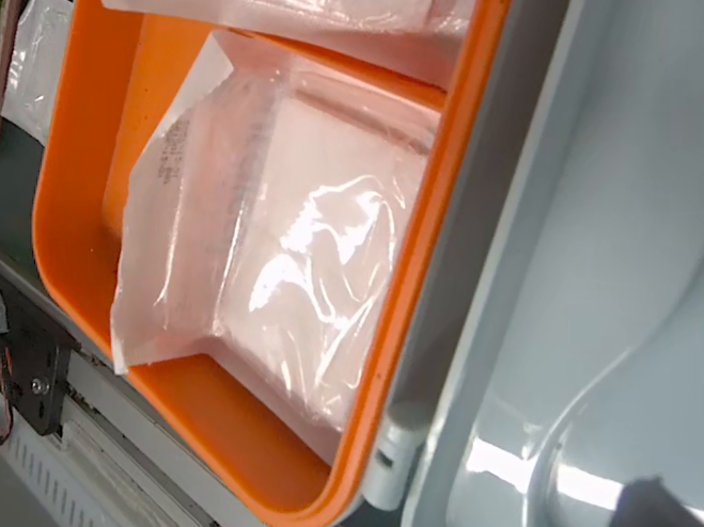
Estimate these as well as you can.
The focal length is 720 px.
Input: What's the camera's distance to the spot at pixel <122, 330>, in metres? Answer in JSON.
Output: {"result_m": 0.216}
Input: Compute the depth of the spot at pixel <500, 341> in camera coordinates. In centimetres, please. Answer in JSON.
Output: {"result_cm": 18.5}
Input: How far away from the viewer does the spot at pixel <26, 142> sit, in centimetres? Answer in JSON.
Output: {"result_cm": 50.2}
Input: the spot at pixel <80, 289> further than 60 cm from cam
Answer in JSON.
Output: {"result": false}
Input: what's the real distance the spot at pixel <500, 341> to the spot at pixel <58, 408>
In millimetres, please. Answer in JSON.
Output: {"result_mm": 388}
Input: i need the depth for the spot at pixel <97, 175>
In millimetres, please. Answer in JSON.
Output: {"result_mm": 277}
